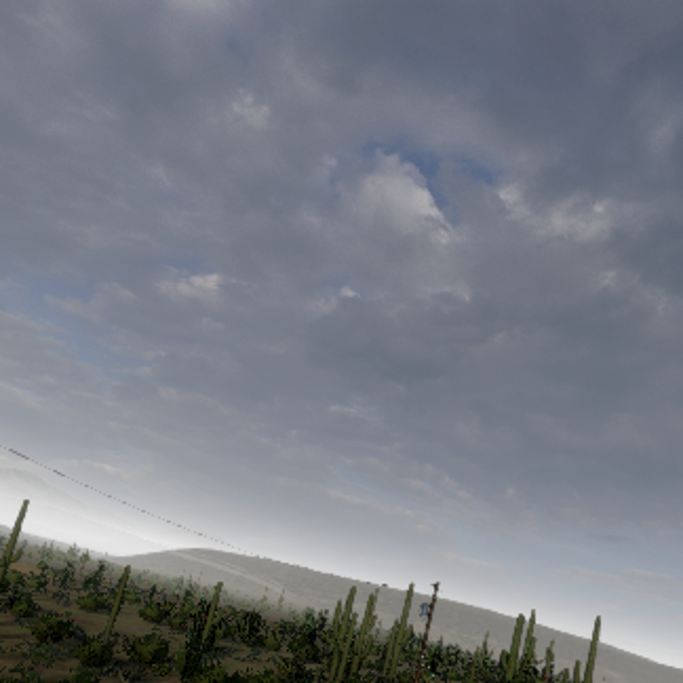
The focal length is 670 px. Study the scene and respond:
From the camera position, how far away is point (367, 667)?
67138 millimetres

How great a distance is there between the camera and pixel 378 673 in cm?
6645

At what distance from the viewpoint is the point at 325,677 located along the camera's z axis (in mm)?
51430

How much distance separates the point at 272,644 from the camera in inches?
2574

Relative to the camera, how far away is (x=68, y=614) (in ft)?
192

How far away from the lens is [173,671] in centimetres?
3877

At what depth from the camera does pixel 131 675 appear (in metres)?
33.6
